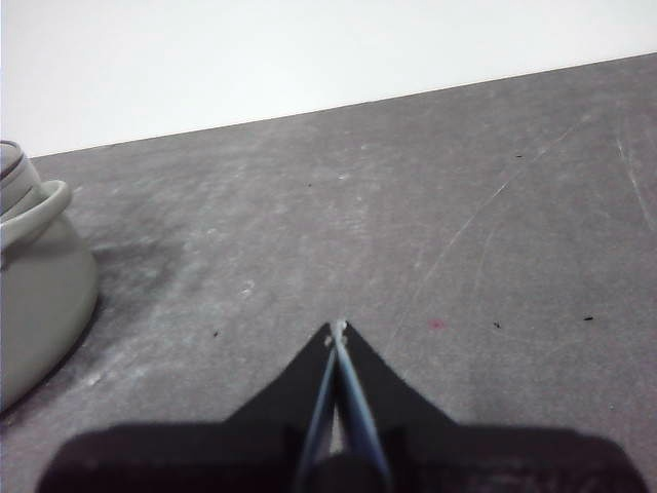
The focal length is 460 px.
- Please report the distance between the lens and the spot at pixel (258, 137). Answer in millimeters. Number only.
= 719
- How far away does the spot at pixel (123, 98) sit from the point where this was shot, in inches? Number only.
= 31.9
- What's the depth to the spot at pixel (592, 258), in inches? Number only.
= 12.7
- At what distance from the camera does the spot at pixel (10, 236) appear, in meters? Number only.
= 0.273
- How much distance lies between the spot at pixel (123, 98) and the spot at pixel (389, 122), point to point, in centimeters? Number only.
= 48.1
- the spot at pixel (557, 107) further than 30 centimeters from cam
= yes
